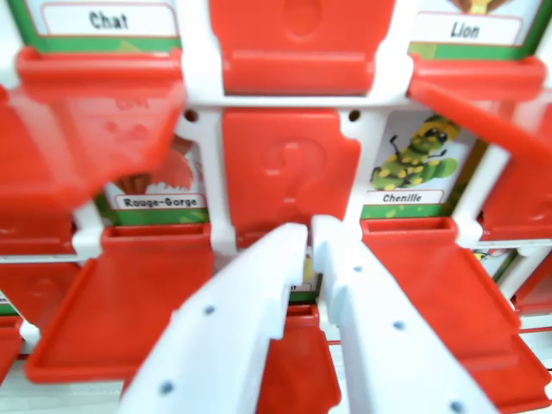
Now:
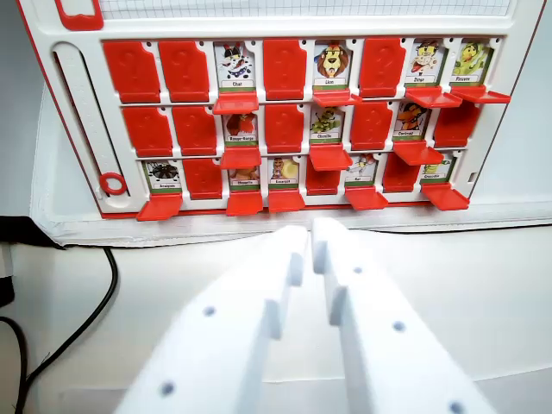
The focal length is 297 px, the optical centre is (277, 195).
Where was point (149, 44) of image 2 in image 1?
out of view
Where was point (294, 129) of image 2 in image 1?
[326, 189]
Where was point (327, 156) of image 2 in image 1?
[425, 281]
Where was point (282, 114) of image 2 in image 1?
[285, 145]
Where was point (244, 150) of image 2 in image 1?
[163, 243]
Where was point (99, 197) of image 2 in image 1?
out of view
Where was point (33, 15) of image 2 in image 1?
out of view
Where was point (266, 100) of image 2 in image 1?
[226, 95]
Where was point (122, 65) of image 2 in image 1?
out of view
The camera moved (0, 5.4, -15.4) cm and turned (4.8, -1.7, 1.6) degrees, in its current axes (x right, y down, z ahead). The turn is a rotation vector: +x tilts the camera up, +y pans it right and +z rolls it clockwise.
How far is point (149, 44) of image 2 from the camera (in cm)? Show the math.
Same point in image 1: out of view, so can't triangulate
Depth ≈ 18.5 cm
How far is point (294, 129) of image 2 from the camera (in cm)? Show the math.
Same point in image 1: (326, 189)
Lens distortion: small
Without the rotation = (326, 189) rotated by (-4.8, 1.7, -1.6) degrees = (335, 212)
Disparity in y = 212 − 129 = 83 px
Pixels from centre = 212 − 195 = 17 px
Depth = (focal length × move down − pixels from centre × move ahead) / disparity = (297 × 5.4 − 17 × (-15.4)) / 83 = (1603.8 − (-261.8)) / 83 = 1865.6 / 83 = 22.5 cm
